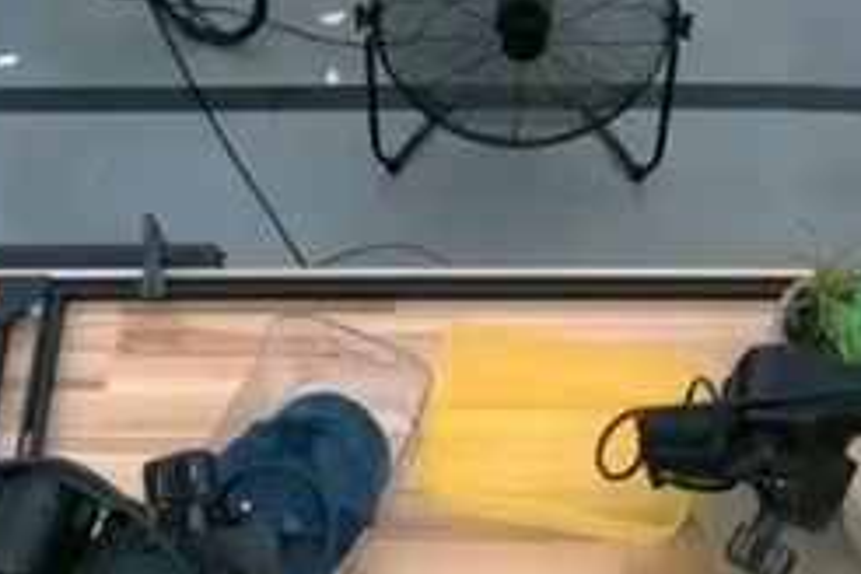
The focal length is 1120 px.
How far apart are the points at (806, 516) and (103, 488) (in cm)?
56.3
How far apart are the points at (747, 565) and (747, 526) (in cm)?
3.2
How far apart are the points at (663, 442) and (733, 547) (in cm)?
13.2
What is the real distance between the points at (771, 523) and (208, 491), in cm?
45.9
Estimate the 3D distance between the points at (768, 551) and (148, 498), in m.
0.491
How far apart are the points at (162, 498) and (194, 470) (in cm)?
3.2
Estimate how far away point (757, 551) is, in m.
0.916
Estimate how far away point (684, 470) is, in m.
0.856
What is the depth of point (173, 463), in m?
0.783
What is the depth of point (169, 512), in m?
0.795
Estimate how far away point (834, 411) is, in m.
0.739
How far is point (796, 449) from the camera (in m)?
0.776
